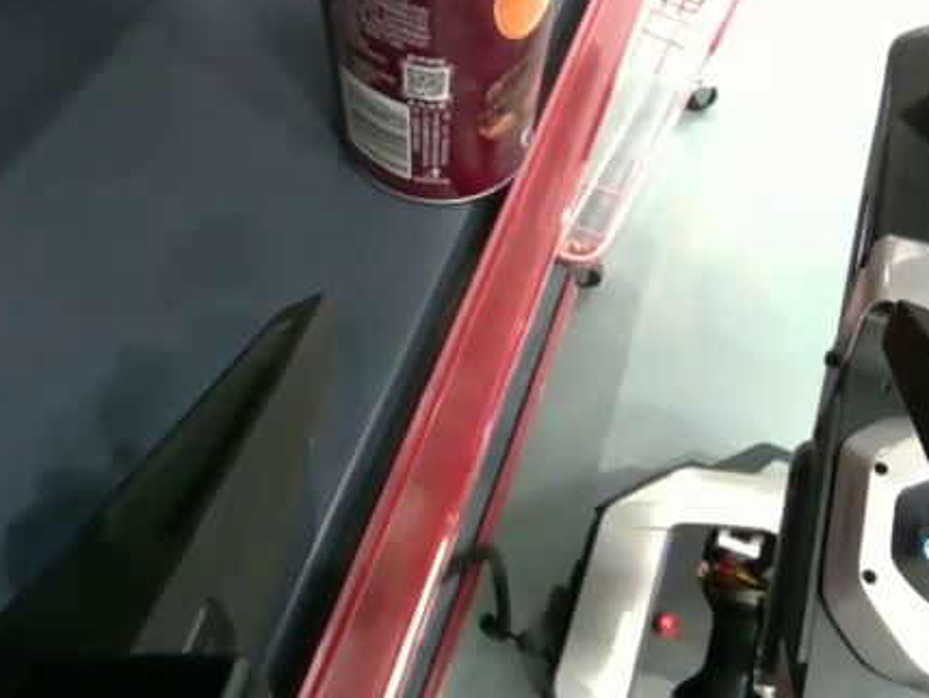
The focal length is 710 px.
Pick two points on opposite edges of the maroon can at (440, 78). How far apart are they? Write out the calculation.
Physical size ≈ 5.8 cm
Edge pixels: (341, 78), (540, 78)
Size in the image = 540 − 341 = 199 px
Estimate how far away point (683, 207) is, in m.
1.494
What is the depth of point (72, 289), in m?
0.211
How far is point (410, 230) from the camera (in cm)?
23.6
